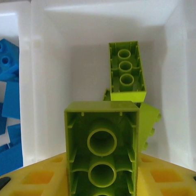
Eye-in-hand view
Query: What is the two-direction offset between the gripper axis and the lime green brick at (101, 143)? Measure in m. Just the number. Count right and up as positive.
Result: [0.000, 0.017]
